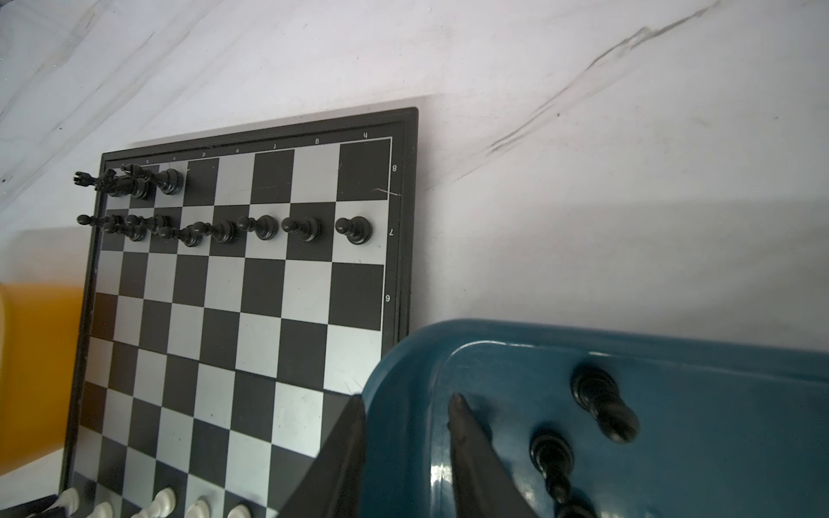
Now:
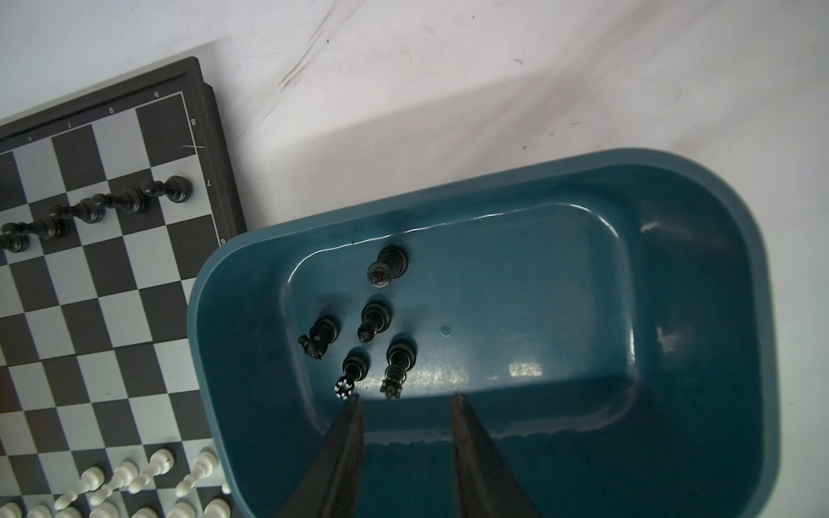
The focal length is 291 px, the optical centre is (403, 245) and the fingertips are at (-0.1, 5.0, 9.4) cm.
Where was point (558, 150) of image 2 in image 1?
out of view
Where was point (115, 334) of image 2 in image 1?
[242, 356]
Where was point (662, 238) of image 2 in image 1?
out of view
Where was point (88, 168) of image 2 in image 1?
[277, 187]
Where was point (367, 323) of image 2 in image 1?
[545, 462]
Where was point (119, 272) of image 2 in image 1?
[269, 294]
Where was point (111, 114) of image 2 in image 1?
[316, 144]
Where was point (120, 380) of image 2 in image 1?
[229, 406]
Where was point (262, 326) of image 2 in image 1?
[411, 407]
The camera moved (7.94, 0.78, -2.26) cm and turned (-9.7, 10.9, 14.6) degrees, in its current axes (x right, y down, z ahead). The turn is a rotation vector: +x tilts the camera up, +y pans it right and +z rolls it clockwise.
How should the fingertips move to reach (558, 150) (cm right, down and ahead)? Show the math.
In image 1: out of view, so can't triangulate
Depth by eye ≈ 16.8 cm
Right of the camera ≈ 8.9 cm
Down from the camera ≈ -5.1 cm
Offset = (right, down, depth) - fingertips = (8.9, -5.1, 16.8) - (-0.1, 5.0, 9.4) = (9.0, -10.1, 7.4) cm
If I closed now, would that point be between the fingertips? no
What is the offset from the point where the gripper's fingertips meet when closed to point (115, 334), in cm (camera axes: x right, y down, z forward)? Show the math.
In image 1: (242, 356)
Lens distortion: small
Corrected for the turn = (242, 356) rotated by (9.7, -10.9, -14.6) degrees = (206, 358)
Shift in x = 206 - 115 = 91 px
Pixels from centre = 206 - 403 = -197 px
Depth = (focal length × move right - pixels from centre × move ahead) / shift = (291 × 7.94 - (-197) × (-2.26)) / 91 = (2310.54 - 445.22) / 91 = 1865.32 / 91 = 20.5 cm
Right of the camera ≈ -20.3 cm
Down from the camera ≈ 5.9 cm
Offset = (right, down, depth) - fingertips = (-20.3, 5.9, 20.5) - (-0.1, 5.0, 9.4) = (-20.2, 0.9, 11.1) cm
If I closed now, would that point be between the fingertips? no
